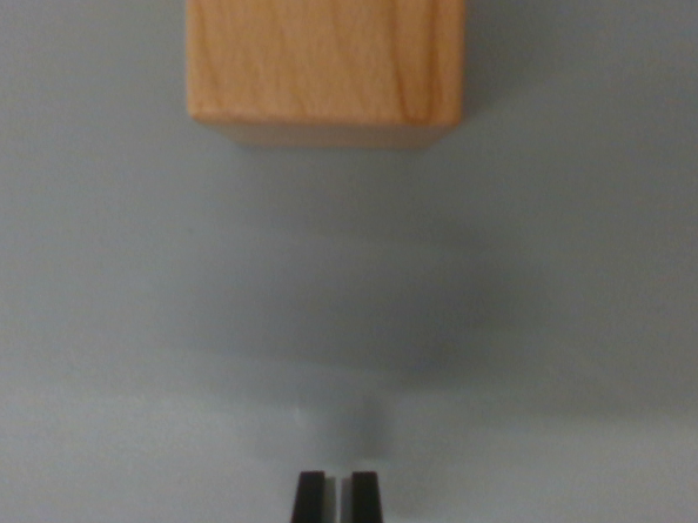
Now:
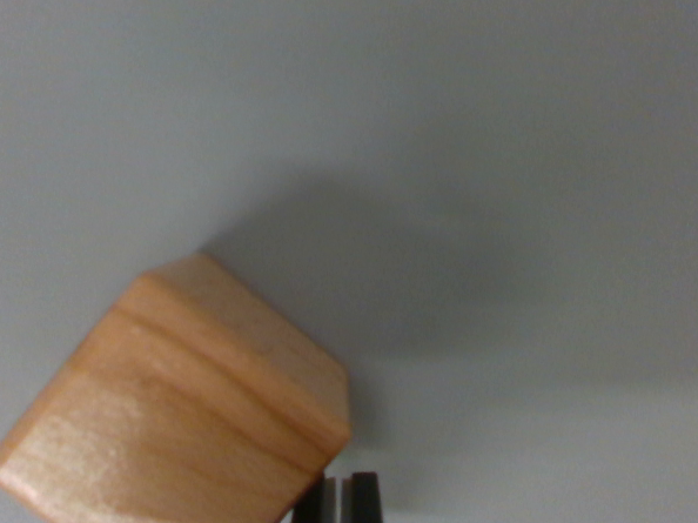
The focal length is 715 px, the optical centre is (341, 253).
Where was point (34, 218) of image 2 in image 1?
out of view
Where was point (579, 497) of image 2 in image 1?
out of view
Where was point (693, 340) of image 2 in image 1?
out of view
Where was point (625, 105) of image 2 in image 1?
out of view
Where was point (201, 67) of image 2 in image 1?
out of view
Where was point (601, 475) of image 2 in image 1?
out of view
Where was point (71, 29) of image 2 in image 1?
out of view
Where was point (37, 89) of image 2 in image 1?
out of view
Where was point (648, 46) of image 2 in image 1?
out of view
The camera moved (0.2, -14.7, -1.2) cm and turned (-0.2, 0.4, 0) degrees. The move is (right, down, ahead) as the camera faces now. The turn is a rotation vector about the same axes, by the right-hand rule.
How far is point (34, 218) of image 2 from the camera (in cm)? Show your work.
Same point in image 1: out of view, so can't triangulate
Depth ≈ 15.5 cm
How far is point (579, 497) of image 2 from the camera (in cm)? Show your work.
Same point in image 1: out of view, so can't triangulate
Depth ≈ 16.3 cm
